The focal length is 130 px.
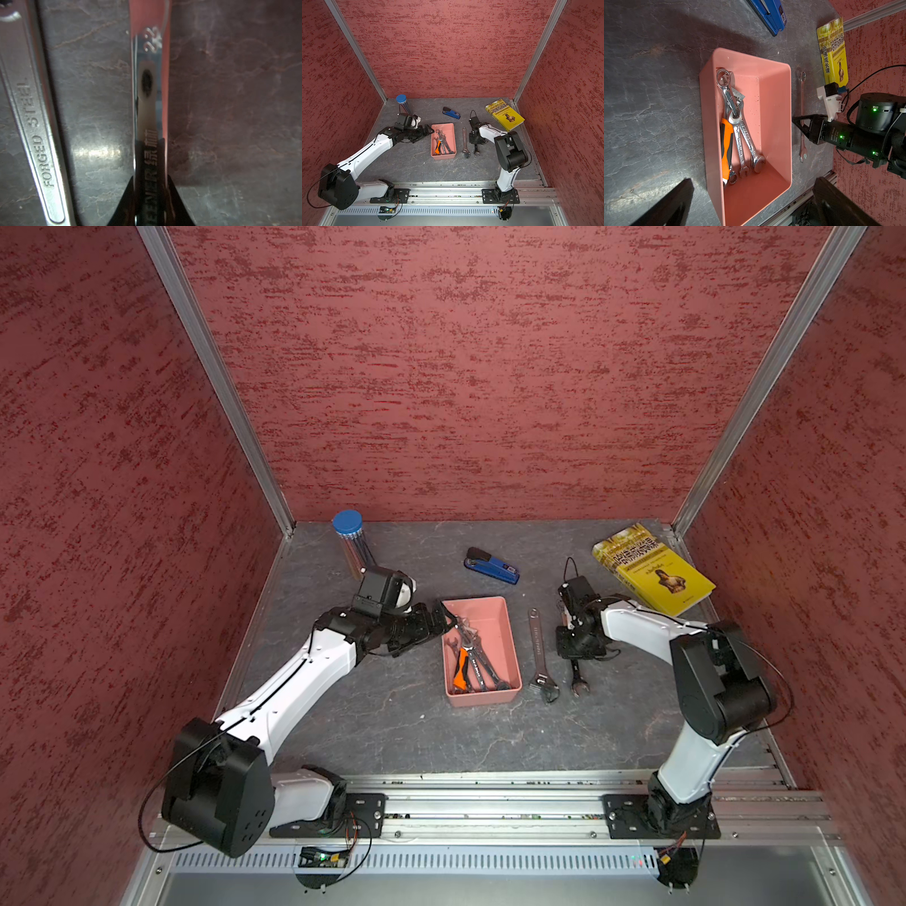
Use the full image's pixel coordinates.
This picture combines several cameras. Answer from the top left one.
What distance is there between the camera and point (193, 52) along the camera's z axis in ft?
0.245

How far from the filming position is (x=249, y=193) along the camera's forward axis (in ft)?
0.330

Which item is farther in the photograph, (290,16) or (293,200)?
(293,200)

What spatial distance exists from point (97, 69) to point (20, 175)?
10.3cm

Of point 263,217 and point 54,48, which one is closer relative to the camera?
point 54,48

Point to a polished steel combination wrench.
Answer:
[149, 87]

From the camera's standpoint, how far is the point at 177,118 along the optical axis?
0.085 m

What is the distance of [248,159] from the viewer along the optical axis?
93 millimetres

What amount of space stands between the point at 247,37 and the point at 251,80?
23mm

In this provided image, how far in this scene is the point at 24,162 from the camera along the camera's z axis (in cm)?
9.6

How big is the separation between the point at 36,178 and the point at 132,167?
0.070 meters

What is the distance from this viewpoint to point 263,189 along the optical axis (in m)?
0.100

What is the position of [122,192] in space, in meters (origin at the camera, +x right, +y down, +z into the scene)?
(-0.023, 0.060, 0.103)

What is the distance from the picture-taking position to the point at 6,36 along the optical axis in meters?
0.068

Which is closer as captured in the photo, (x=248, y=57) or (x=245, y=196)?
(x=248, y=57)

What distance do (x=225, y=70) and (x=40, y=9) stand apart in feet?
0.367

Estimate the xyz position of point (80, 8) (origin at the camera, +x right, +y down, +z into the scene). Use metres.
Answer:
(-0.040, -0.055, 0.070)

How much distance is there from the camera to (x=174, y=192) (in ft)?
0.241
